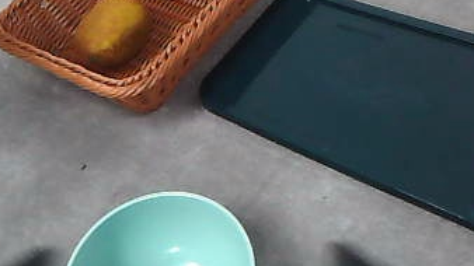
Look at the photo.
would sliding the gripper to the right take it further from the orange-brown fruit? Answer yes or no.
yes
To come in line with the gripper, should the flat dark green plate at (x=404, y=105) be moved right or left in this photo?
left
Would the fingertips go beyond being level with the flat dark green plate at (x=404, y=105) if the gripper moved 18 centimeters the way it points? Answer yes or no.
no
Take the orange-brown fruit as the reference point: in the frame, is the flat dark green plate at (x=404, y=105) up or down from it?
down
